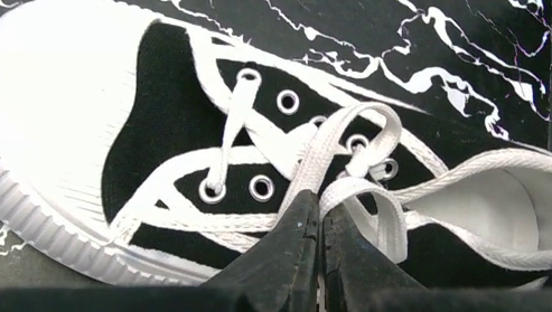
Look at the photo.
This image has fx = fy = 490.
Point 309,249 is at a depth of 10.1 centimeters.
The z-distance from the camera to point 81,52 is 15.6 centimeters.
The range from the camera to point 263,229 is 15.8 centimeters.
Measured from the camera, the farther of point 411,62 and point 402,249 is point 411,62.
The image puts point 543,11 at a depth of 32.9 centimeters.
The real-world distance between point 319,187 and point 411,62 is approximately 13.9 centimeters.
